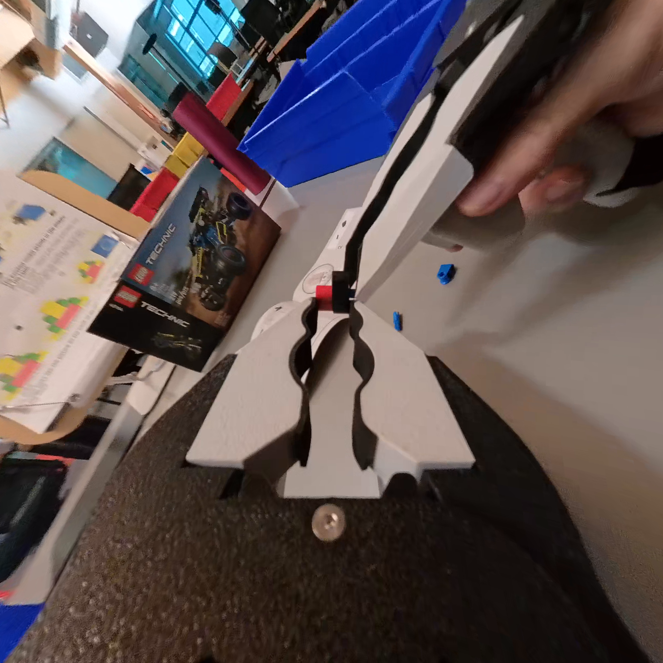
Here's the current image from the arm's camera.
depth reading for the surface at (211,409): 7.6cm
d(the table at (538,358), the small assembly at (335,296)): 11.6cm
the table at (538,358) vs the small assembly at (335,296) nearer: the small assembly
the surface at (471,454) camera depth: 6.6cm
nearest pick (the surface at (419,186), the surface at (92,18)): the surface at (419,186)
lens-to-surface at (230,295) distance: 40.5cm
